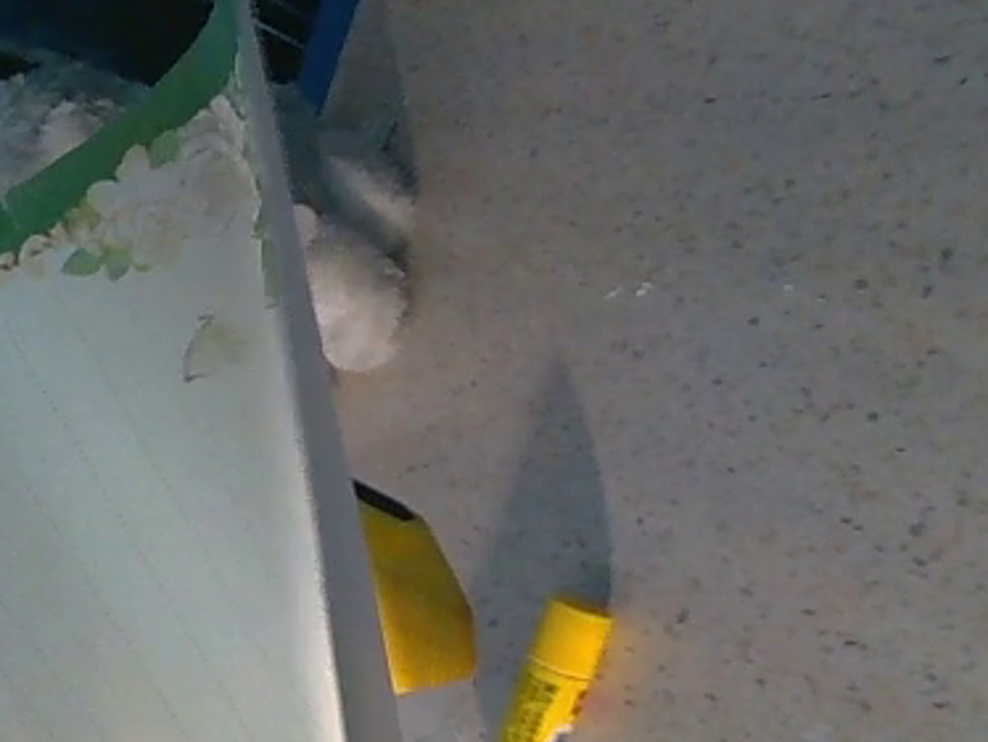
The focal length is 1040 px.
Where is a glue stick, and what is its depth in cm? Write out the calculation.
Position in the image: (569, 642)
Edges: (509, 714), (568, 737)
Span in the image = √((568 − 509)² + (737 − 714)²) = 63 px
Physical span ≈ 2.3 cm
Depth = focal length × physical span / span in the image = 1040 × 2.3 / 63 = 38.0 cm
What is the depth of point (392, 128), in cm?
57.9
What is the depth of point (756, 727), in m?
0.33
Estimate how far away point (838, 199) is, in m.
0.34
